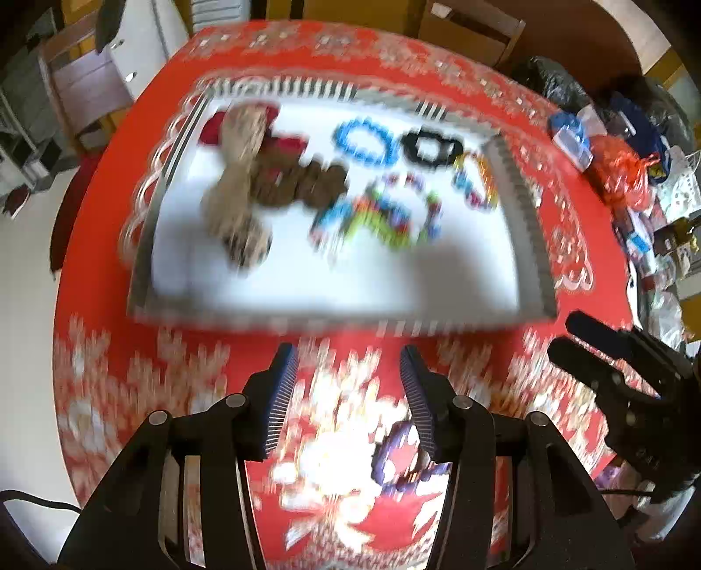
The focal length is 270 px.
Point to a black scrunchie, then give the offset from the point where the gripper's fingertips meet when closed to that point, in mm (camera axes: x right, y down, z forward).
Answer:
[431,149], offset (90, -180, 120)

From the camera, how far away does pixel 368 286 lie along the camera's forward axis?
19.4 centimetres

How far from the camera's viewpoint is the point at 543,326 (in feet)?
0.74

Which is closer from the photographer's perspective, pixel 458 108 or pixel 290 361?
pixel 290 361

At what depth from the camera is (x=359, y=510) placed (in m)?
0.15

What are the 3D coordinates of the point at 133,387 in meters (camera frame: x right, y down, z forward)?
(-0.154, 0.072, 0.139)

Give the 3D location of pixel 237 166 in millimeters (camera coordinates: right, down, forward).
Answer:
(-73, -79, 156)

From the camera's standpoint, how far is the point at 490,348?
8.06 inches

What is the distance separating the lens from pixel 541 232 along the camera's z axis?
209 mm

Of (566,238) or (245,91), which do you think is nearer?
(245,91)

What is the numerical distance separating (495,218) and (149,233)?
304 mm

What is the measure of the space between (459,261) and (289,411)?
17.9 cm

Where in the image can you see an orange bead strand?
(479,184)

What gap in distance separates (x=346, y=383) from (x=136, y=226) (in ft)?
0.69

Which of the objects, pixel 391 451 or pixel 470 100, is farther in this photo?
pixel 470 100

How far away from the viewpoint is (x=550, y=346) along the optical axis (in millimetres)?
121

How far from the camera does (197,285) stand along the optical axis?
14.1cm

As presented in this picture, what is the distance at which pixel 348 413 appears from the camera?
0.17m

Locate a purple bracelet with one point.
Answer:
(394, 456)

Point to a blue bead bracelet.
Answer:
(359, 140)

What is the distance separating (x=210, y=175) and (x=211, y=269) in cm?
10.3
